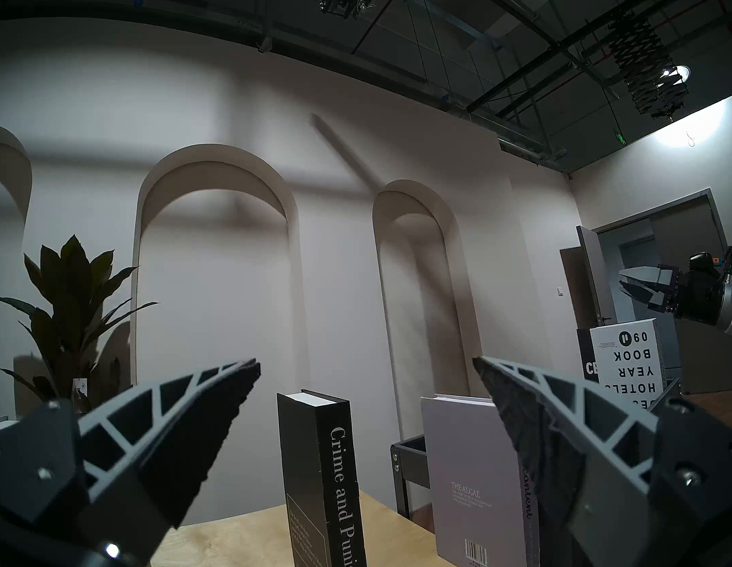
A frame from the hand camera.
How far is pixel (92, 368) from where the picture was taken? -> 118.9 centimetres
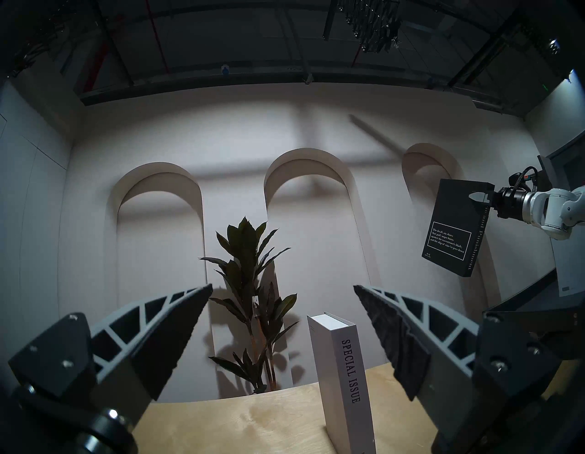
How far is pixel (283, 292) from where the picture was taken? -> 177.5 centimetres
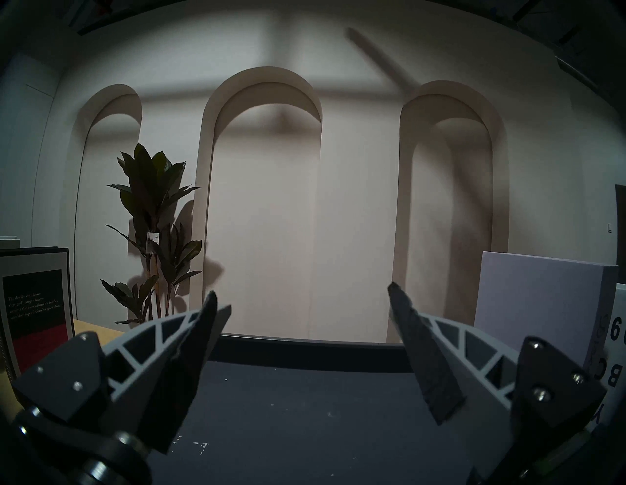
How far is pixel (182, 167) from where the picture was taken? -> 133.0 centimetres
